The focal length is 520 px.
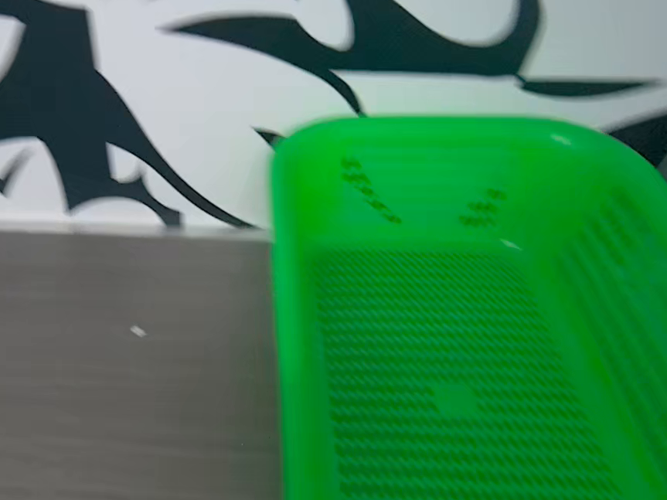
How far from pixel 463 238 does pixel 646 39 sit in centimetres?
16.8

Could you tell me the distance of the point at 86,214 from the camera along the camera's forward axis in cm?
47.7

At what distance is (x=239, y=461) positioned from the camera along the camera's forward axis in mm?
337

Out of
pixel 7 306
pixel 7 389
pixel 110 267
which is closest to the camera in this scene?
pixel 7 389

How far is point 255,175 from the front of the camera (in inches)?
18.91

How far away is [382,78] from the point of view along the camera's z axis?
44.8cm

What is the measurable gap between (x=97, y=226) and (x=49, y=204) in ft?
0.170

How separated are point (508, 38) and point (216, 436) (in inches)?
13.32

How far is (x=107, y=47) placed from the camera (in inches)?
15.34

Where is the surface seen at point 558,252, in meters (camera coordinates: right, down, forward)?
(0.168, 0.006, 0.493)

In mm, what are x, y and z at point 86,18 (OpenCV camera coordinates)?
(-185, -165, 374)

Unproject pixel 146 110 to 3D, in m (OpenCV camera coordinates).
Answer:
(-0.157, -0.111, 0.426)

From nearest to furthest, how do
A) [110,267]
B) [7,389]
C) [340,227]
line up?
[7,389]
[110,267]
[340,227]

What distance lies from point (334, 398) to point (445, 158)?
0.204m

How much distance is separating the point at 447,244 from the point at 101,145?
316 mm

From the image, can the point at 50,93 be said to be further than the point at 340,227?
No

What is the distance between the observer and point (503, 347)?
1.445ft

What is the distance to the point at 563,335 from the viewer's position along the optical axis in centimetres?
45.9

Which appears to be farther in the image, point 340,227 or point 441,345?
point 340,227

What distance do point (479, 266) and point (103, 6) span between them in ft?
1.180

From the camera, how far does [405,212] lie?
494 mm

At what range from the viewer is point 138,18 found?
1.253ft

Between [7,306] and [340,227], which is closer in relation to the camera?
[7,306]
